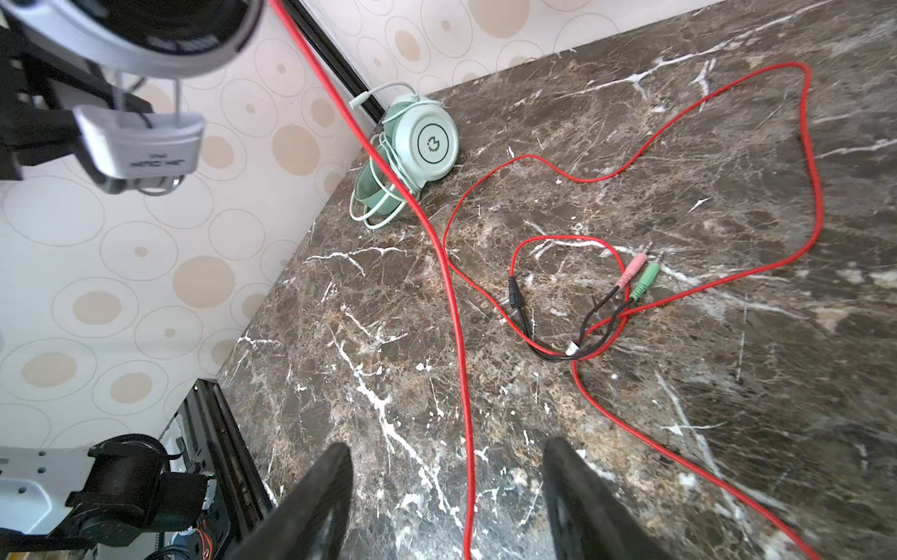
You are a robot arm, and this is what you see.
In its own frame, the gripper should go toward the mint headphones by 4 centimeters left and 5 centimeters up.
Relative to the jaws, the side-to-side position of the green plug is 17 centimeters right.
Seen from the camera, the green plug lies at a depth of 25 centimeters.
